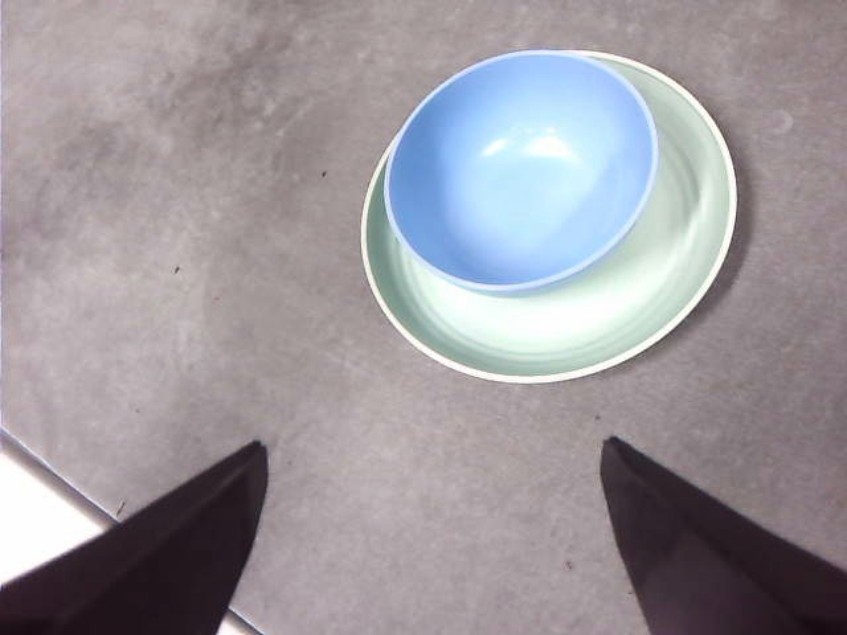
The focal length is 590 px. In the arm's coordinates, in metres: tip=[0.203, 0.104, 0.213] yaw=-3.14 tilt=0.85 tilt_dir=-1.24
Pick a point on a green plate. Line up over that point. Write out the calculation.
Green plate: pixel (577, 327)
Where the gripper would land: (566, 533)
Offset right in the image ≈ 0.015 m
Offset up in the image ≈ 0.102 m
Image right, in the arm's axes = (cos(yaw), sin(yaw)) = (cos(-3.14), sin(-3.14)) = (-1.000, -0.002)
Image up, in the arm's axes = (-sin(yaw), cos(yaw)) = (0.002, -1.000)
Move = offset right × image right + offset up × image up = 0.015 × (-1.000, -0.002) + 0.102 × (0.002, -1.000) = (-0.015, -0.102) m
Target = tip + move = (0.203, 0.104) + (-0.015, -0.102) = (0.188, 0.002) m
Length of the move = √((-0.015)² + (-0.102)²) = 0.103 m
Lined up before the move (within 0.02 m)? 0.103 ≥ 0.02, so no
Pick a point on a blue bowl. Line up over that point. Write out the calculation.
Blue bowl: pixel (522, 168)
Where the gripper would land: (566, 533)
Offset right in the image ≈ -0.009 m
Offset up in the image ≈ 0.209 m
Image right, in the arm's axes = (cos(yaw), sin(yaw)) = (cos(-3.14), sin(-3.14)) = (-1.000, -0.002)
Image up, in the arm's axes = (-sin(yaw), cos(yaw)) = (0.002, -1.000)
Move = offset right × image right + offset up × image up = -0.009 × (-1.000, -0.002) + 0.209 × (0.002, -1.000) = (0.009, -0.209) m
Target = tip + move = (0.203, 0.104) + (0.009, -0.209) = (0.212, -0.105) m
Length of the move = √(0.009² + (-0.209)²) = 0.209 m
Lined up before the move (within 0.02 m)? 0.209 ≥ 0.02, so no
